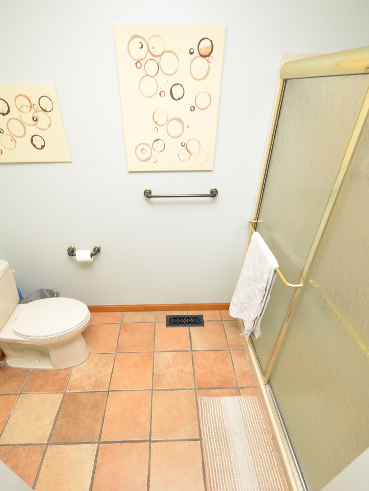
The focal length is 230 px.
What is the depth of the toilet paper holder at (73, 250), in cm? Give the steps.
Edges: (66, 252), (100, 251)
Physical size ≈ 27.3 cm
Size in the image = √((100 - 66)² + (252 - 251)²) = 34 px
Depth = focal length · physical size / size in the image = 230 · 27.3 / 34 = 184.7 cm
